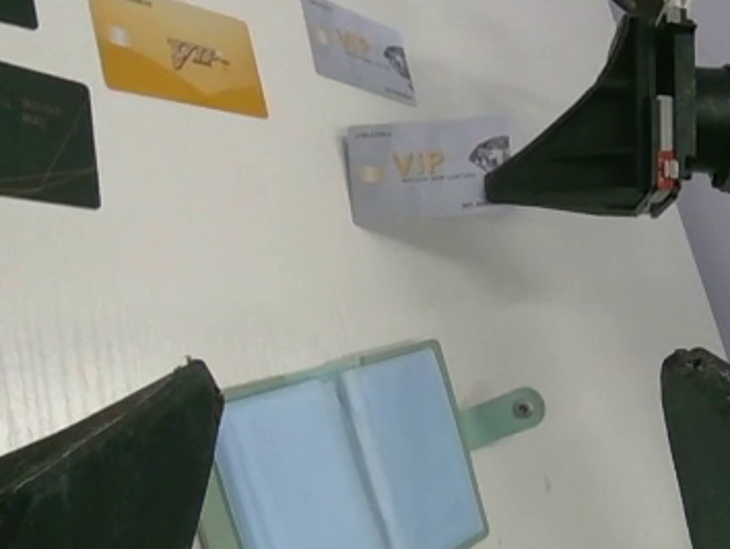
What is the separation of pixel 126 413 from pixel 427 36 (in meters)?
0.471

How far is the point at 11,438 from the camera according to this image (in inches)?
10.60

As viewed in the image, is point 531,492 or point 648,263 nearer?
point 531,492

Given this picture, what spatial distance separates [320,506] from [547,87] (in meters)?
0.444

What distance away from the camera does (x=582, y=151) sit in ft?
1.332

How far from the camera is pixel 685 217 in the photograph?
32.42 inches

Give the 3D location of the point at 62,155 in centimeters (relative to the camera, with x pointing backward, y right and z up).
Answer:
(-31.6, -11.1, 4.4)

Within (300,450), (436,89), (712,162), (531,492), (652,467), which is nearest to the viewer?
(300,450)

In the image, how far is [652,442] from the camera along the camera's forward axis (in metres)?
0.587

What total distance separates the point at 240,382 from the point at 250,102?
14.1 centimetres

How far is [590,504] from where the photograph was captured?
49.9cm

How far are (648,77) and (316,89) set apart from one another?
0.174 m

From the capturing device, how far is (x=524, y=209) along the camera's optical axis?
56.2 centimetres

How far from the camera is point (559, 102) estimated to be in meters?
0.672

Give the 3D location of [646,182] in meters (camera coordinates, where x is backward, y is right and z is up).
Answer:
(-0.387, 0.140, 0.046)

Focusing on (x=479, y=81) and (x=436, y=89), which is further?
(x=479, y=81)

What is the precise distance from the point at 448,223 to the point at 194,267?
0.619ft

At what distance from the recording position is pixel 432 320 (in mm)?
442

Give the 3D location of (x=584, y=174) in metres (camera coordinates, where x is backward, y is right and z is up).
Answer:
(-0.406, 0.113, 0.052)

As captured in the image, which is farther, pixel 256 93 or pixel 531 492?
pixel 531 492

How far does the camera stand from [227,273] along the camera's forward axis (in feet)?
1.157

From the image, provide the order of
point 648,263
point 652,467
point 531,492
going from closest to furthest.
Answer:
point 531,492
point 652,467
point 648,263
